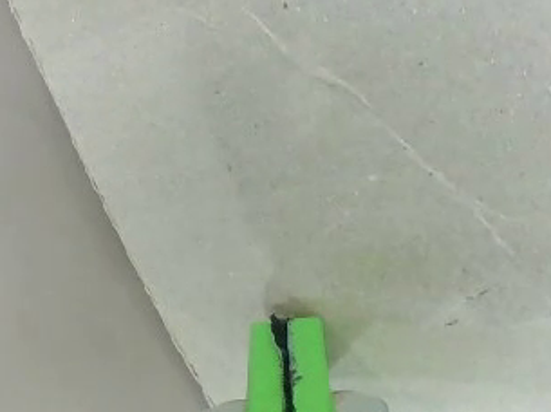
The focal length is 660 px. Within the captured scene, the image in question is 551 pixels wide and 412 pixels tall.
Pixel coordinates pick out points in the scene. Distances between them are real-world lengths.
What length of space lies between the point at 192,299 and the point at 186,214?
2.4 cm

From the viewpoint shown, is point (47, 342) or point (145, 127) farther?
point (47, 342)

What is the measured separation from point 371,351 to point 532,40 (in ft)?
0.26

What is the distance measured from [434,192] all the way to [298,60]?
0.04m

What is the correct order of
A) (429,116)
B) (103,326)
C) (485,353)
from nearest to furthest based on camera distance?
(429,116) → (485,353) → (103,326)

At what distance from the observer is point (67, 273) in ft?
0.73

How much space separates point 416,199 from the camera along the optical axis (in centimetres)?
13.0

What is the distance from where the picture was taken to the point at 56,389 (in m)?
0.24

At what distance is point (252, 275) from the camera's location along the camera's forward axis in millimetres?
151

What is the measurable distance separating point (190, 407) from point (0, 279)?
89 millimetres

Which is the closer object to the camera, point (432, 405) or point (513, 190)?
point (513, 190)

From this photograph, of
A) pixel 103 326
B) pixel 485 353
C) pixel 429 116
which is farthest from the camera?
pixel 103 326

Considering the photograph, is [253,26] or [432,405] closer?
[253,26]

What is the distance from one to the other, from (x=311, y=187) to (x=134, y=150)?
1.61 inches

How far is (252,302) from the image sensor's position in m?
0.15

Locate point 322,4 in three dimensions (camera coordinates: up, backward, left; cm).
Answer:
(3.7, -11.6, -0.9)

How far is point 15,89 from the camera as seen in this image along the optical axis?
0.20 metres

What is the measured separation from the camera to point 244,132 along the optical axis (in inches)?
5.27

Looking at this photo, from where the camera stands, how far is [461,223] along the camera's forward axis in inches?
5.12

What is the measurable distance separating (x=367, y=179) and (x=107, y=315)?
13.5 cm

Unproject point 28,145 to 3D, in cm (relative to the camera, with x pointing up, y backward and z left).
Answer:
(2.0, -20.4, 8.1)

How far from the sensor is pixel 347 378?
0.16 m

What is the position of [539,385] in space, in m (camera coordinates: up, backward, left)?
(-0.043, -0.145, -0.063)
